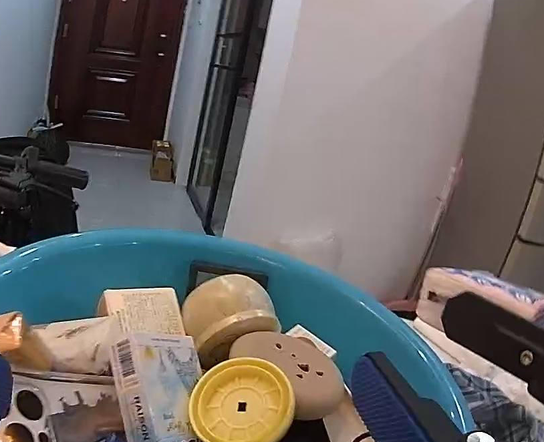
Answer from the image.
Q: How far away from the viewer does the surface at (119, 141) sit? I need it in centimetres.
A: 373 centimeters
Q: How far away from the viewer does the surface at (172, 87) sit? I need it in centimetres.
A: 372 centimeters
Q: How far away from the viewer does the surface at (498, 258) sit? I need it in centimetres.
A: 151 centimeters
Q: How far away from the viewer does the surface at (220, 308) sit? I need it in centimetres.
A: 29 centimeters
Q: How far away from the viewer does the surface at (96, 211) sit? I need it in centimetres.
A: 242 centimeters
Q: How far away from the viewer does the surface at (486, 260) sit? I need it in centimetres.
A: 157 centimeters
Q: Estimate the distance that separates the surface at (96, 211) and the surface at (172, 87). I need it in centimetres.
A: 180 centimeters
